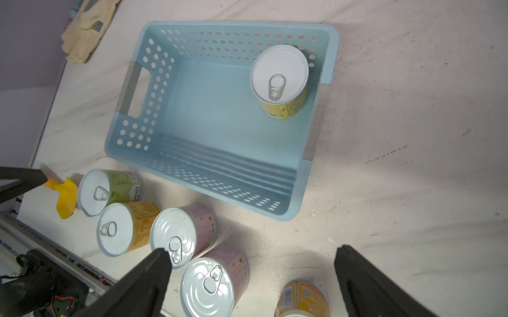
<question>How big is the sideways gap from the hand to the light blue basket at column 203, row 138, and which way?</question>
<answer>Maybe 8.7 cm left.</answer>
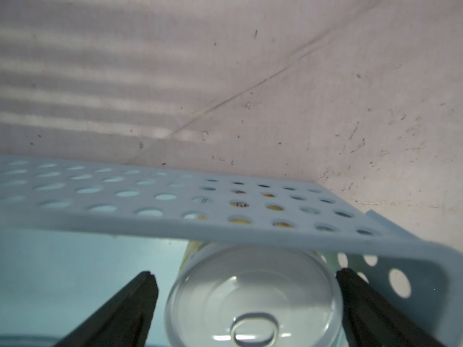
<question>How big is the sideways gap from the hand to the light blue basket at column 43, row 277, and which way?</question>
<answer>Maybe 15.1 cm left.</answer>
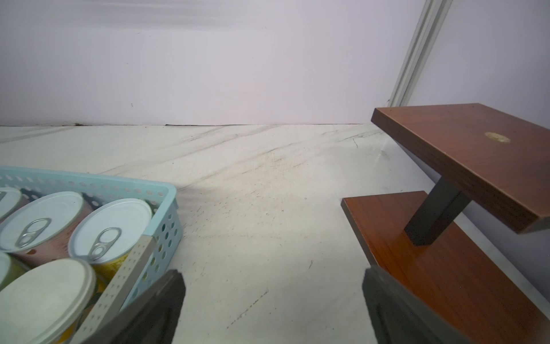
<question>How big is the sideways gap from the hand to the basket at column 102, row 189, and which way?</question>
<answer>Maybe 21.6 cm left.</answer>
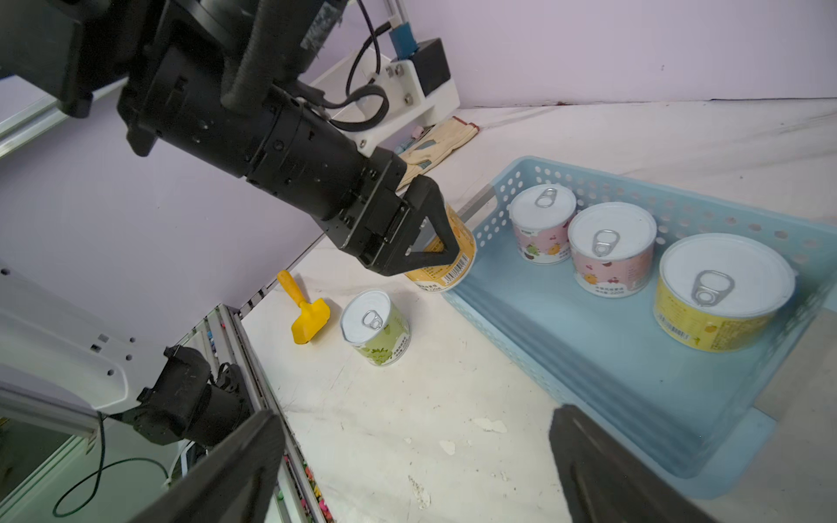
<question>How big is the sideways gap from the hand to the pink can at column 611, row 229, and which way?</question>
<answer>Maybe 20.0 cm right.</answer>
